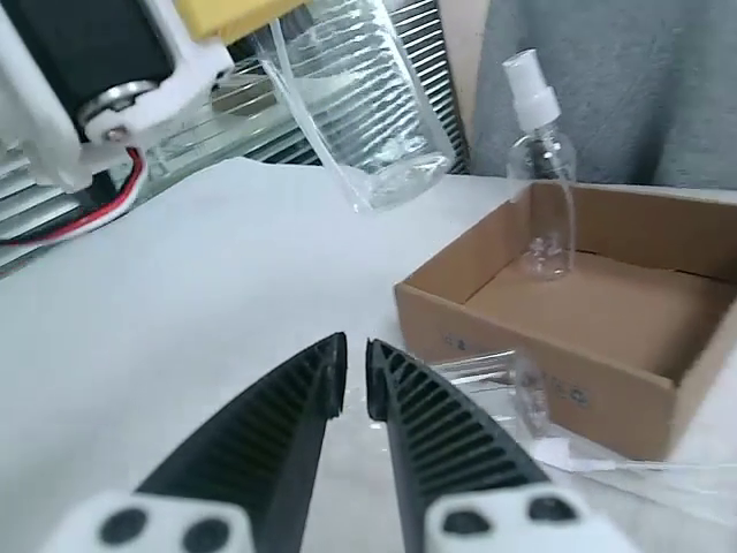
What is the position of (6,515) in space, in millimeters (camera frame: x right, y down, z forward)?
(-216, 138, 296)

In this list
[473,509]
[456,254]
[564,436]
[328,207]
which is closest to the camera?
[473,509]

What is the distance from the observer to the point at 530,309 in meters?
0.339

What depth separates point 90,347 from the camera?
43.0 cm

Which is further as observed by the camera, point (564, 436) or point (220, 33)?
point (564, 436)

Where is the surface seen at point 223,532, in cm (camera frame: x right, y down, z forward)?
(-2.1, 3.5, 7.0)

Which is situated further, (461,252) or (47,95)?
(461,252)

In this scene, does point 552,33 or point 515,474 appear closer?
point 515,474

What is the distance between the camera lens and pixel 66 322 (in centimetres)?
47.5

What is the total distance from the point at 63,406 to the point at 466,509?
1.258 ft

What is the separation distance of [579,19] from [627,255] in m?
0.195

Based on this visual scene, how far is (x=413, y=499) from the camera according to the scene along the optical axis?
85mm

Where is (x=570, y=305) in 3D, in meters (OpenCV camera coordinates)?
(0.122, 0.019, 0.335)

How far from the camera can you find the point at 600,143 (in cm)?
45.3

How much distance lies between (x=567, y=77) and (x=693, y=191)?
138 mm

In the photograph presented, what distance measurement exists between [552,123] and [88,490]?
1.129ft

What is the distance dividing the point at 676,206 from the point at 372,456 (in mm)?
230

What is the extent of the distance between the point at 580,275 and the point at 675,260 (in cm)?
5.7

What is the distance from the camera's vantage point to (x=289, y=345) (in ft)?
1.216

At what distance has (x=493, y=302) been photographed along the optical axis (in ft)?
1.156

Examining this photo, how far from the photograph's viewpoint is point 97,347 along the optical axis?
0.427m

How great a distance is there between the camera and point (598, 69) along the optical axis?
42.0 centimetres

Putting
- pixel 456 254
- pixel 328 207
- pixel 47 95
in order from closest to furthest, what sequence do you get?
pixel 47 95
pixel 456 254
pixel 328 207
